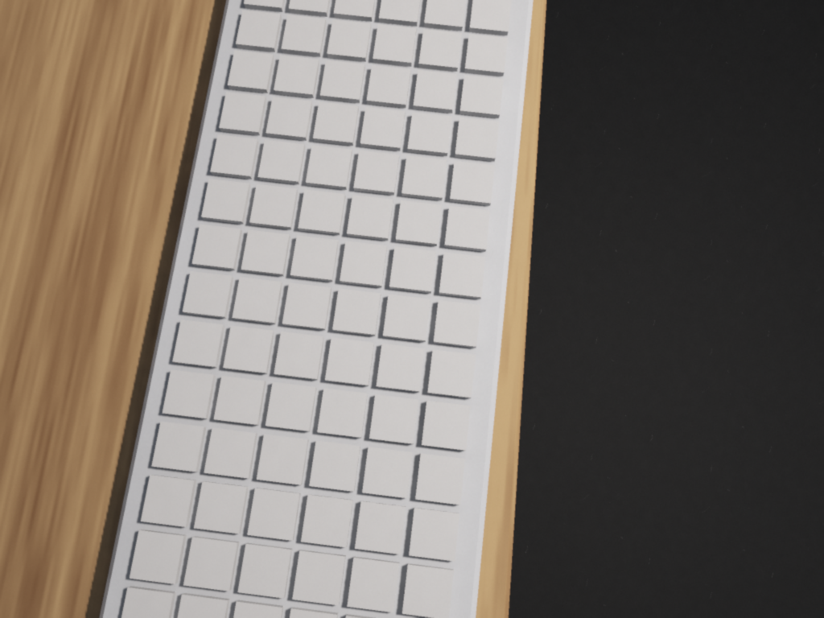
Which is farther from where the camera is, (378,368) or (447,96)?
(447,96)

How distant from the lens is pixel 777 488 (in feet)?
3.475

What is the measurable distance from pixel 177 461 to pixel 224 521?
2.7 cm

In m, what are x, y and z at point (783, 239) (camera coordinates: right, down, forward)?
(0.618, -0.116, 1.148)

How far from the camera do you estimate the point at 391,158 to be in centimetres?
27.3

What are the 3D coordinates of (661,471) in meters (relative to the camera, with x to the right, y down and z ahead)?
(0.385, 0.250, 1.065)

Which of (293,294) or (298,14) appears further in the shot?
(298,14)

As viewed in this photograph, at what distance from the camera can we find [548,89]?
1.210 m

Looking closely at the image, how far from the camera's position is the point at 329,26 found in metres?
0.290

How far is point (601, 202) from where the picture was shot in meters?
1.163

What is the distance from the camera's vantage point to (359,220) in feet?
0.877

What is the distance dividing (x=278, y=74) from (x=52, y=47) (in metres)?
0.108

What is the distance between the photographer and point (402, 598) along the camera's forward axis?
240 millimetres

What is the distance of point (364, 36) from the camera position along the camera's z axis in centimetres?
28.5

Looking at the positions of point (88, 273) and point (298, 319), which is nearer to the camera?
point (298, 319)

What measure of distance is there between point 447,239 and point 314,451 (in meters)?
0.094

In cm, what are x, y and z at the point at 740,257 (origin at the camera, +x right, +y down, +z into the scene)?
(54.3, -8.6, 114.1)

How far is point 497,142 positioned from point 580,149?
964mm

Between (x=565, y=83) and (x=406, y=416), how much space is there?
3.576 feet

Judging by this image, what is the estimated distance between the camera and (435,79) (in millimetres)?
281

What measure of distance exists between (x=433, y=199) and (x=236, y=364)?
98mm
